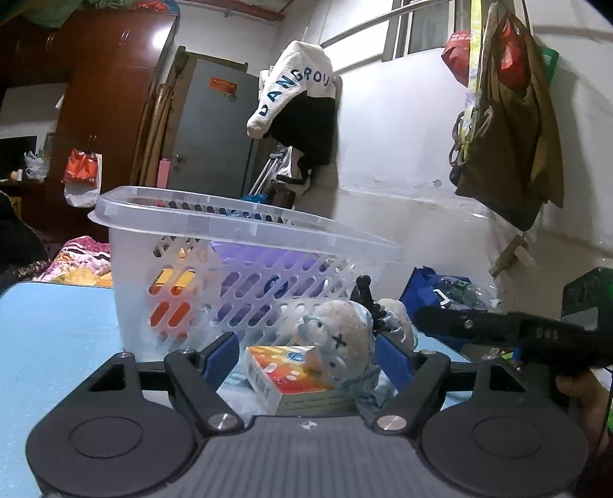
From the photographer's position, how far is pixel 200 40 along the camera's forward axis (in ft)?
6.604

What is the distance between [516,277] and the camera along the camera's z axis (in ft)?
1.994

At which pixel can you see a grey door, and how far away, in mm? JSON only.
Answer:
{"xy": [214, 130], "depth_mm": 2285}

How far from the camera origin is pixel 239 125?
93.96 inches

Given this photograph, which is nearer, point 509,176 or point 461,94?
point 509,176

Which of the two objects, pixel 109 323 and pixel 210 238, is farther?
pixel 109 323

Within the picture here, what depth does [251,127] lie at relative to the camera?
1150mm

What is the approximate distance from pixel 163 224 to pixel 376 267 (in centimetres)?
18.7

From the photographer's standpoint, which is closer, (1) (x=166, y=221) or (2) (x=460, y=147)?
(1) (x=166, y=221)

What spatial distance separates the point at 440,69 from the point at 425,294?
0.862m

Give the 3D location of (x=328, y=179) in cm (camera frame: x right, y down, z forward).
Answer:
(10.8, -47.4, 139.8)

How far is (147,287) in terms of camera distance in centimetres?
17.4

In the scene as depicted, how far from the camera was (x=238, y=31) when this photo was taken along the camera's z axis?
2137mm

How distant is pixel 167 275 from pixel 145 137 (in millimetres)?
2470

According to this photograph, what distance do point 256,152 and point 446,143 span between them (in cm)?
214.2

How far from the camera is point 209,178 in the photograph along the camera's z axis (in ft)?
7.987

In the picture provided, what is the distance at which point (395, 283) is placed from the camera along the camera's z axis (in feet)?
3.313

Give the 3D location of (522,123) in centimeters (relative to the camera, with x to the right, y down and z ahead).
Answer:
(47.8, -33.1, 43.2)
